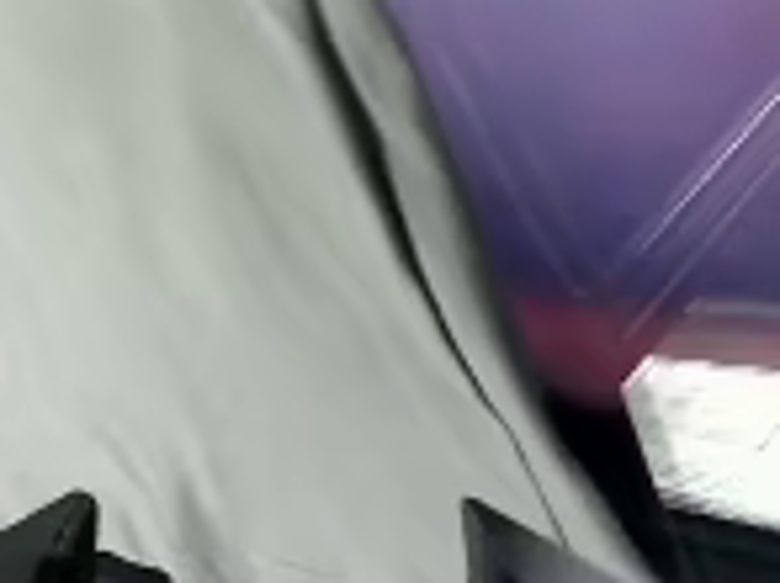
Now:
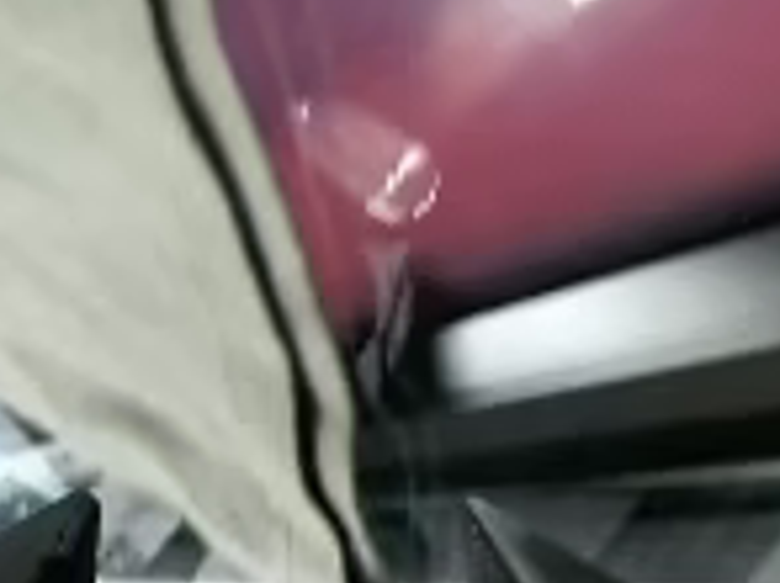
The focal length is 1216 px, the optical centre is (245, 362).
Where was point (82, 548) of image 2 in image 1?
on the gripper
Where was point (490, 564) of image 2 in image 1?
on the gripper
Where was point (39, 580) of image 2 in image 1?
on the gripper
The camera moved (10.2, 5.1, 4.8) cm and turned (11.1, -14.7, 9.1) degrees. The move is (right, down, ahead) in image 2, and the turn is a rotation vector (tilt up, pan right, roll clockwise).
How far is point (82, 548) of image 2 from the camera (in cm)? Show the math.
Same point in image 1: it moves with the camera, so can't triangulate
Estimated depth ≈ 15.5 cm
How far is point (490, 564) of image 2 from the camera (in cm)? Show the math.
Same point in image 1: it moves with the camera, so can't triangulate
Estimated depth ≈ 14.8 cm
